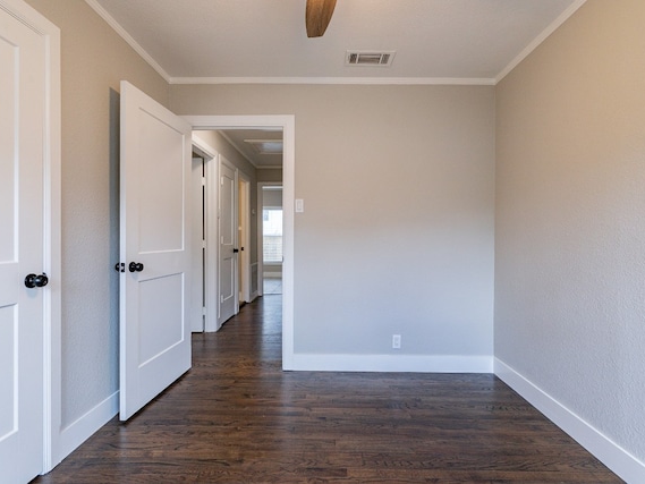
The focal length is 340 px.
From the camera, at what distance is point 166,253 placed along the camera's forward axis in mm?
2374

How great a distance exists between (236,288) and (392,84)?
3435 millimetres

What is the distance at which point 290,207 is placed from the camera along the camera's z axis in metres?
2.74

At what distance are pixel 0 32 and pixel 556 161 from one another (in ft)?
9.19

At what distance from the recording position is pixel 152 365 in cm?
226

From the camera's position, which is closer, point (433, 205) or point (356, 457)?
point (356, 457)

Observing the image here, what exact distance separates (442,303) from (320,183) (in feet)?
4.64

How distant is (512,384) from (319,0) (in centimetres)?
273

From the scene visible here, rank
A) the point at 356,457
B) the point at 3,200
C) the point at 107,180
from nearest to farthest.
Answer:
the point at 3,200 → the point at 356,457 → the point at 107,180

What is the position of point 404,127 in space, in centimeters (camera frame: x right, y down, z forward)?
(67, -93, 273)

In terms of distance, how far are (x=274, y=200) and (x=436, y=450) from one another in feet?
28.1

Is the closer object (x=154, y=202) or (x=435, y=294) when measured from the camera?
(x=154, y=202)

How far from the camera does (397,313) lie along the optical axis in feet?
9.06

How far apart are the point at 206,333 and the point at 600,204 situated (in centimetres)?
370

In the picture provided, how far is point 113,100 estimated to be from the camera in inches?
81.8

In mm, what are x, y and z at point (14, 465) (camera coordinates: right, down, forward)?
(-1303, 945, 1429)

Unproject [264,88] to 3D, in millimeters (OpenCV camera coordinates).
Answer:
(-470, -1251, 2745)

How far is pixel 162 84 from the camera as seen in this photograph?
267cm

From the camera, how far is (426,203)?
2740mm

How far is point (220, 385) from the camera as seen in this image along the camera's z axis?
2501mm

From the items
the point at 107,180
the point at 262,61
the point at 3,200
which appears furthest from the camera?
the point at 262,61

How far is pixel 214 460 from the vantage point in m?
1.67

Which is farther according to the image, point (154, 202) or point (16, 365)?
point (154, 202)
